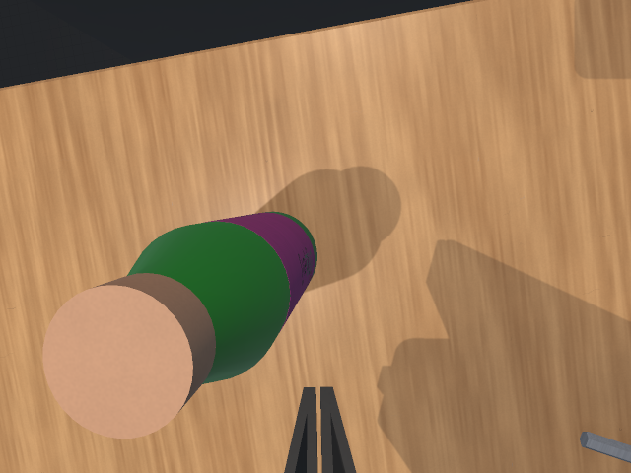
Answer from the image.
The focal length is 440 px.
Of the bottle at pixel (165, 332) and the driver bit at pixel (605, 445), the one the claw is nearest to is the bottle.
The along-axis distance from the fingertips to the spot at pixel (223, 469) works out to 6.5cm.
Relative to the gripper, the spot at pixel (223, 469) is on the left.
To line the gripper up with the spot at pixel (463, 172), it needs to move 7.5cm to the right.
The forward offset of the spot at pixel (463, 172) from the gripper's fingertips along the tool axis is 13.6cm.
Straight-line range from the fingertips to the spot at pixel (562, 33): 20.8cm.
